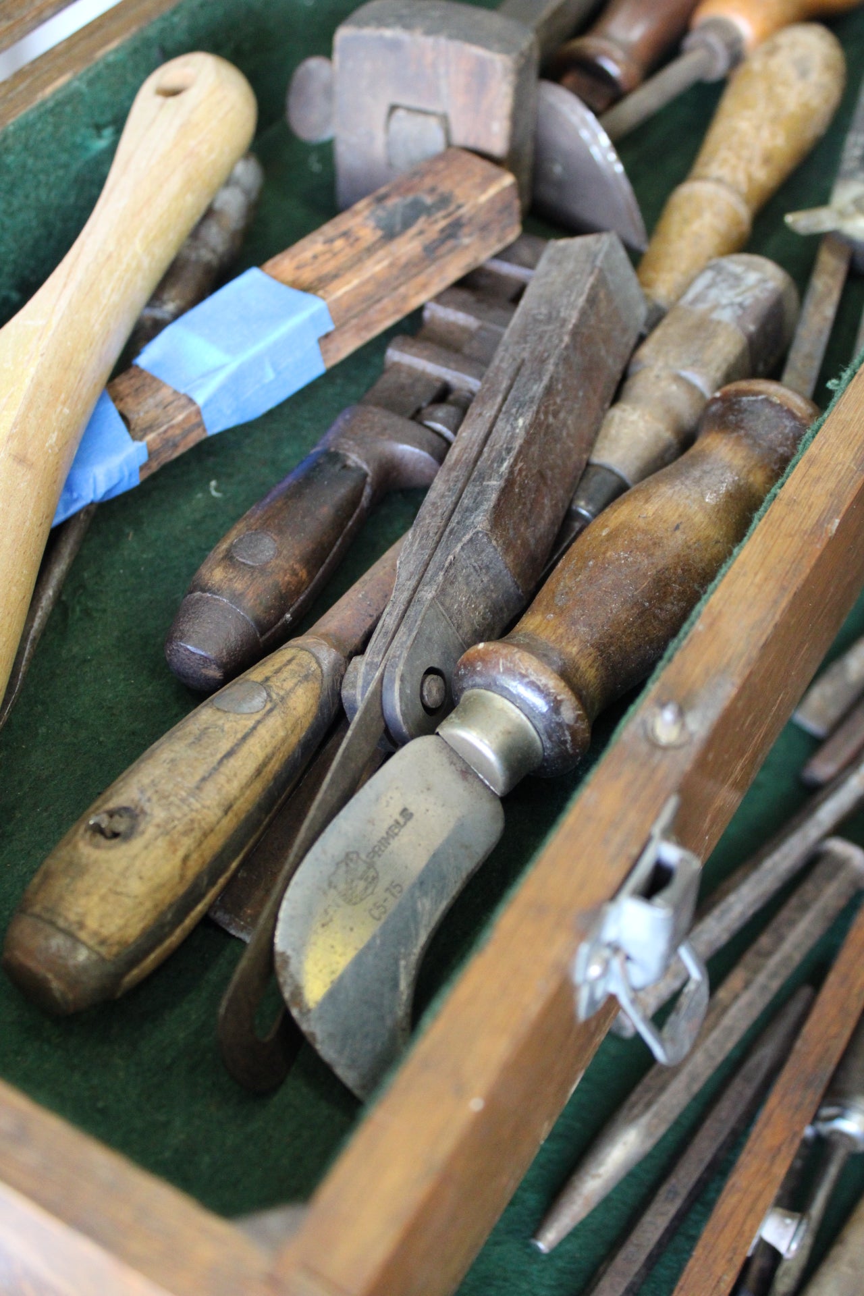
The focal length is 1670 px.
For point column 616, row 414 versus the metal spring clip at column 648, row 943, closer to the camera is the metal spring clip at column 648, row 943.
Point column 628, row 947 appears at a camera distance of 36.4 centimetres.
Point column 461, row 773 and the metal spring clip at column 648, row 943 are 8.1 centimetres apart.
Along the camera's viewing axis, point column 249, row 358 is 51.3 centimetres out.
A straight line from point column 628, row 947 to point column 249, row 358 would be 23.6 centimetres long.
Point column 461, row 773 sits 42.5 centimetres from the camera.
